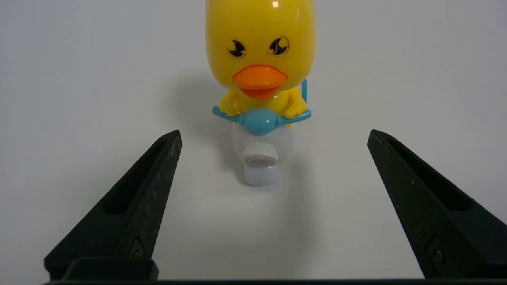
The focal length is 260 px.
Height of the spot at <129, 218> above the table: 4in
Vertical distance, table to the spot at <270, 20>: 4in
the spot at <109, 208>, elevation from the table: 4in
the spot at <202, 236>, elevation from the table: 0in
